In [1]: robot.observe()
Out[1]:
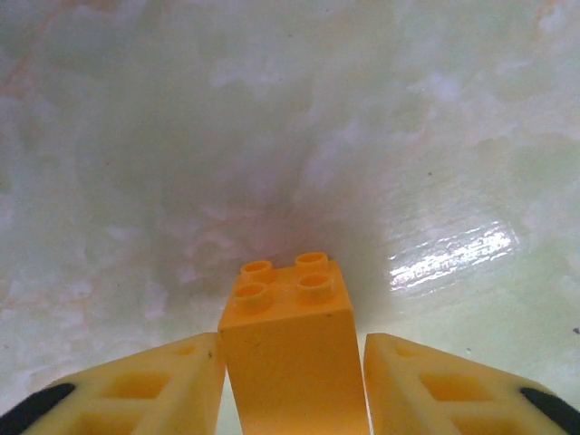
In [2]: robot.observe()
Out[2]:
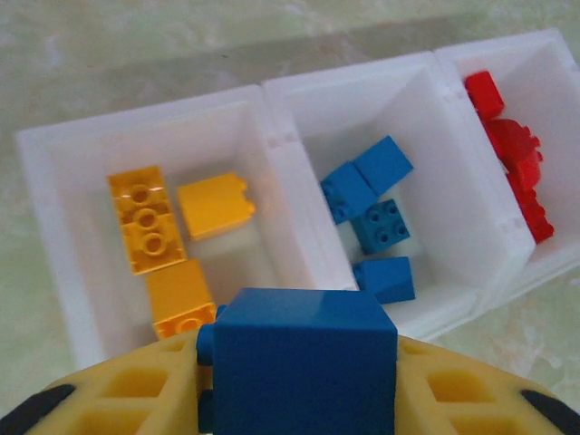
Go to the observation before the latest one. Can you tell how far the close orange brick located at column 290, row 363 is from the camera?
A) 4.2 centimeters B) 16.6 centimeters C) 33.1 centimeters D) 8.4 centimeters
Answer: D) 8.4 centimeters
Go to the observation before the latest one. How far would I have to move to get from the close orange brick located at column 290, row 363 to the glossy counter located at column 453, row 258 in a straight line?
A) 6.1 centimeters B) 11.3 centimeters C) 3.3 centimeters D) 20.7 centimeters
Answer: A) 6.1 centimeters
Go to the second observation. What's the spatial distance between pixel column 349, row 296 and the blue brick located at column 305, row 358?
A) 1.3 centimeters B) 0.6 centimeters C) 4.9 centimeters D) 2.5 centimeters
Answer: D) 2.5 centimeters
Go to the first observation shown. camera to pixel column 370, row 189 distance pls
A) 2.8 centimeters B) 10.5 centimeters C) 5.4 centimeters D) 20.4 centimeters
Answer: B) 10.5 centimeters
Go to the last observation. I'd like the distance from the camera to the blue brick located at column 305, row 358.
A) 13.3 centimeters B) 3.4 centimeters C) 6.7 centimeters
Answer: C) 6.7 centimeters
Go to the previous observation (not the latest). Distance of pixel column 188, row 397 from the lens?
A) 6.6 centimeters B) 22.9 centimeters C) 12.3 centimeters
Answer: A) 6.6 centimeters
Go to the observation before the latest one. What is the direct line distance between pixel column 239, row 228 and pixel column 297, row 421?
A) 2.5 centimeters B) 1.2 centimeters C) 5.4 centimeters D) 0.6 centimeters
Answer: C) 5.4 centimeters
